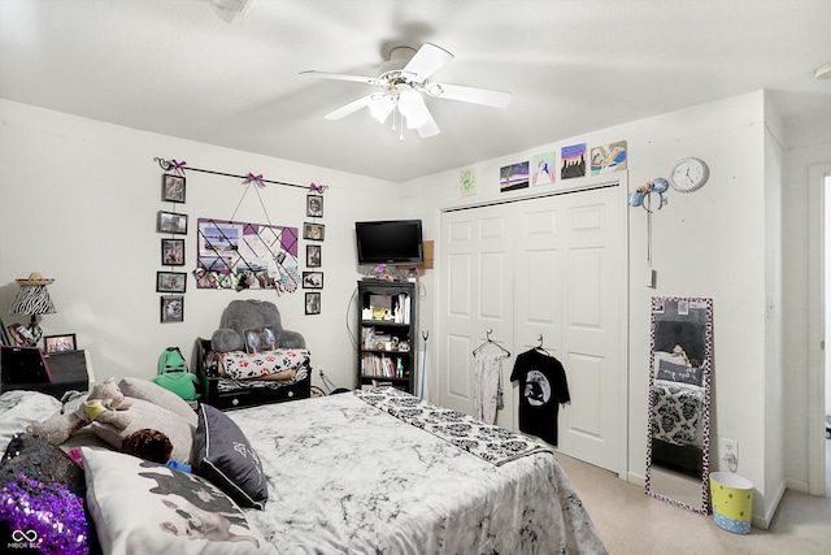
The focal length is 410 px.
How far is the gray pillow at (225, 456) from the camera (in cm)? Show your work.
Opposite edges: (200, 404), (261, 509)
Actual size ≈ 42.4 cm
Size in pixels = √((261 − 200)² + (509 − 404)²) = 121 px
Distance from the camera = focal length × actual size ÷ size in pixels = 410 × 42.4 ÷ 121 = 143.7 cm
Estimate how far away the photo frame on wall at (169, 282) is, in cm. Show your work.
Opposite edges: (155, 282), (186, 282)
Actual size ≈ 25.6 cm
Size in pixels = 186 − 155 = 31 px
Distance from the camera = focal length × actual size ÷ size in pixels = 410 × 25.6 ÷ 31 = 338.6 cm
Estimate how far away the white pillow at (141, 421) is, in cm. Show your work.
Opposite edges: (91, 423), (193, 443)
Actual size ≈ 38.1 cm
Size in pixels = √((193 − 91)² + (443 − 423)²) = 104 px
Distance from the camera = focal length × actual size ÷ size in pixels = 410 × 38.1 ÷ 104 = 150.2 cm
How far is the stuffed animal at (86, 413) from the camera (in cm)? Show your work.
Opposite edges: (29, 433), (114, 380)
Actual size ≈ 33.9 cm
Size in pixels = √((114 − 29)² + (433 − 380)²) = 100 px
Distance from the camera = focal length × actual size ÷ size in pixels = 410 × 33.9 ÷ 100 = 139.0 cm
